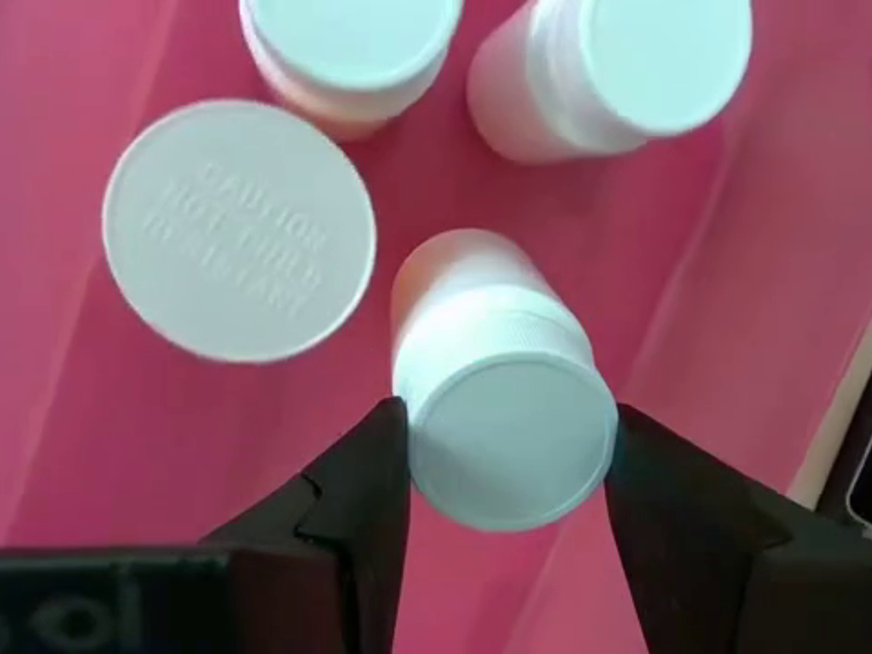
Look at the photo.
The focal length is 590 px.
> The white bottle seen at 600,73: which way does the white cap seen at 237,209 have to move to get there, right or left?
Right
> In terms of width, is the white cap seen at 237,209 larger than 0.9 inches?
Yes
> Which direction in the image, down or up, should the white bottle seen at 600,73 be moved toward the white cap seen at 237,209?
Down
